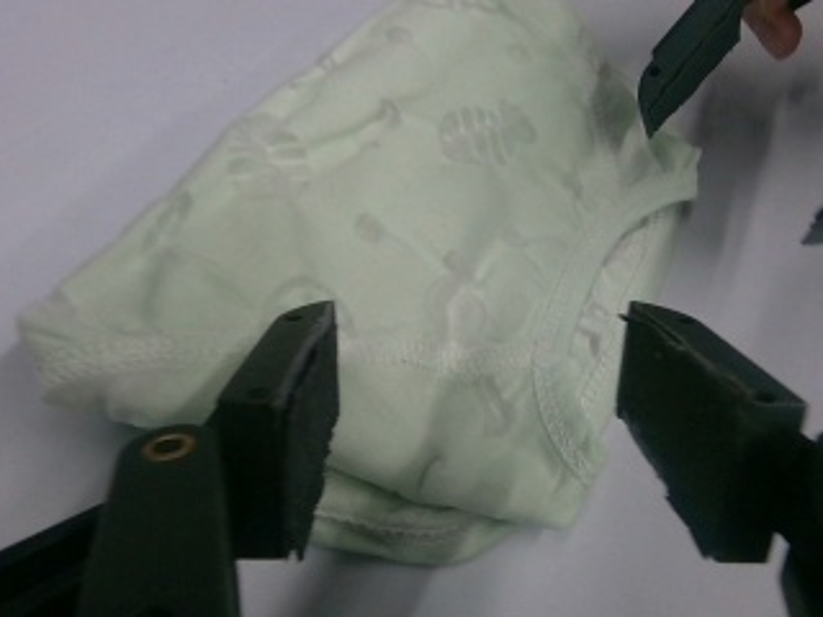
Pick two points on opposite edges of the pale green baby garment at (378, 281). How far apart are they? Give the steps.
Actual span ≈ 13.0 cm
Edges: (236, 123), (580, 505)
Span in the image = √((580 - 236)² + (505 - 123)²) = 514 px
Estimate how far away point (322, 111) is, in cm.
15.0
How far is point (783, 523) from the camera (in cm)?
6.9
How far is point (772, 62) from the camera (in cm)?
26.2
